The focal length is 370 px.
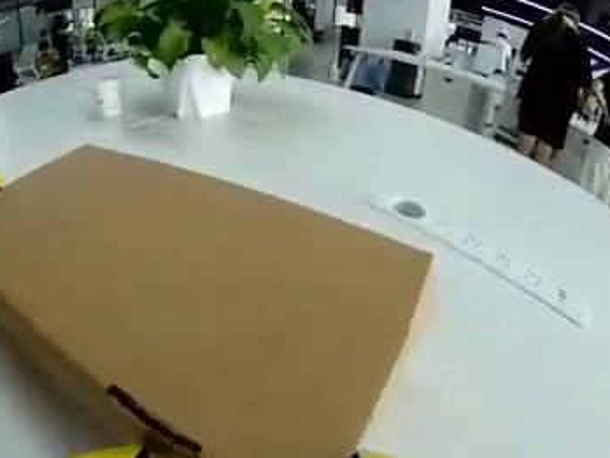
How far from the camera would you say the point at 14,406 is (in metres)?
0.163

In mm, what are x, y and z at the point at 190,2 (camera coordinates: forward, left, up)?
(516, 171, 387)

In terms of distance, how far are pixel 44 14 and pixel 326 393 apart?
728.0 cm

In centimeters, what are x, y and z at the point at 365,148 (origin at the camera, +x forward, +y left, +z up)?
(61.8, -10.5, 13.8)

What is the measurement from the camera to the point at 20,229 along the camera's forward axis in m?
0.176

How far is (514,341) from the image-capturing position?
28.0cm

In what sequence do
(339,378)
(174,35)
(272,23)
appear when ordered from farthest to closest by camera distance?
(272,23), (174,35), (339,378)

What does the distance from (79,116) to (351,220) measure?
0.661 m

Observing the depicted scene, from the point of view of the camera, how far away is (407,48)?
4866 mm

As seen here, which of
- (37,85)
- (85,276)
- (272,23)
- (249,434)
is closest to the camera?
(249,434)

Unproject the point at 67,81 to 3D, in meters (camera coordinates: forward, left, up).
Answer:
(1.155, 0.890, 0.620)

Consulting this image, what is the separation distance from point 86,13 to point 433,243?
7111 mm

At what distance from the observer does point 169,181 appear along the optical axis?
22.2cm

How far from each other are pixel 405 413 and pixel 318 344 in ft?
0.425

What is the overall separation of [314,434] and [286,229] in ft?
0.356

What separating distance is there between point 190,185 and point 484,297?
0.924ft

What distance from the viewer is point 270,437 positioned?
0.315ft

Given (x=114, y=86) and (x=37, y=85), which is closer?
(x=114, y=86)

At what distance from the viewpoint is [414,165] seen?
587 mm

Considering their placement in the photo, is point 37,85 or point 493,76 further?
point 493,76

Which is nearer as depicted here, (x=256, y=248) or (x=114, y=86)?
(x=256, y=248)

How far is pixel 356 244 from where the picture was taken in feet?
0.603

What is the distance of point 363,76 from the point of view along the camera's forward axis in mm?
4160
